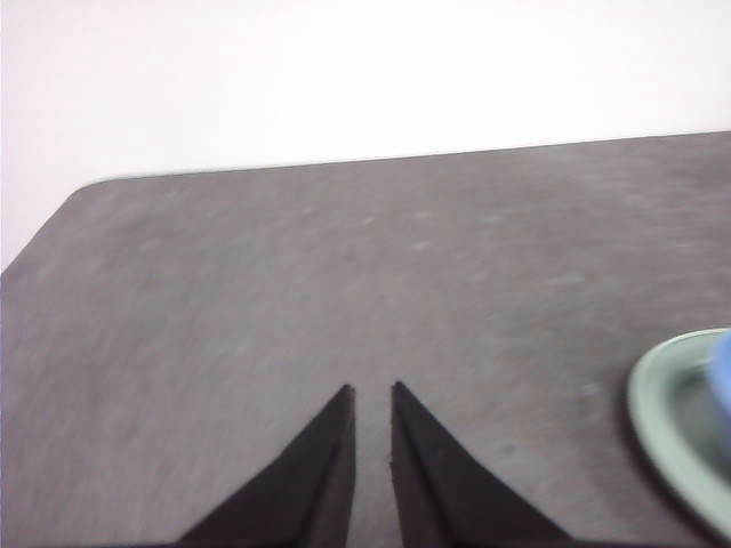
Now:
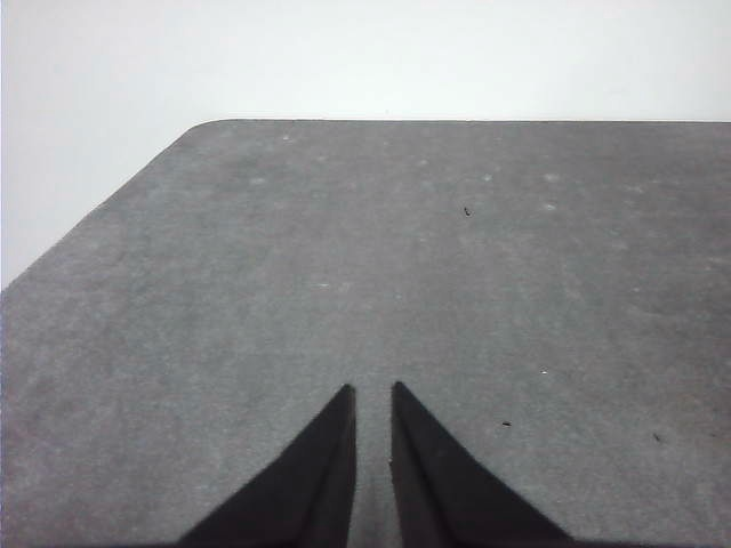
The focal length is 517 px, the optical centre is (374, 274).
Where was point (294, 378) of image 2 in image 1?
[200, 449]
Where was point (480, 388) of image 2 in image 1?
[367, 430]
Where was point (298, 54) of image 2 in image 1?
[176, 112]
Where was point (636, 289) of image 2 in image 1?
[492, 317]
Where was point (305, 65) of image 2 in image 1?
[184, 122]
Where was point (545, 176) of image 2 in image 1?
[417, 214]
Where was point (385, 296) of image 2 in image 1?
[280, 353]
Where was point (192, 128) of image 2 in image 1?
[74, 193]
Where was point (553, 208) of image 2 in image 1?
[424, 246]
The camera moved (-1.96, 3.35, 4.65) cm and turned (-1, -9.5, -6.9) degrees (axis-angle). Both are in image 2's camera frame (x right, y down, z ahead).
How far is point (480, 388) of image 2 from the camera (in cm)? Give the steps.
Same point in image 1: (367, 430)
Lens distortion: small
With the camera's turn undone = (367, 430) rotated by (1, 9.5, 6.9) degrees = (435, 425)
Parallax in x = 435 - 480 = -45 px
Pixels from centre = 435 - 374 = 61 px
Depth = (focal length * move right - pixels from centre * move ahead) / parallax = (517 * (-1.96) - 61 * 4.65) / (-45) = (-1013.32 - 283.65) / (-45) = -1296.97 / (-45) = 28.8 cm
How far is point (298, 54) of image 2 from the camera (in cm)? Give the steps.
Same point in image 1: (176, 112)
Lens distortion: small
With the camera's turn undone = (176, 112) rotated by (1, 9.5, 6.9) degrees = (288, 93)
Parallax in y = 93 - 54 = 39 px
Pixels from centre = 93 - 274 = -181 px
Depth = (focal length * move down - pixels from centre * move ahead) / parallax = (517 * 3.35 - (-181) * 4.65) / 39 = (1731.95 - (-841.65)) / 39 = 2573.6 / 39 = 66.0 cm
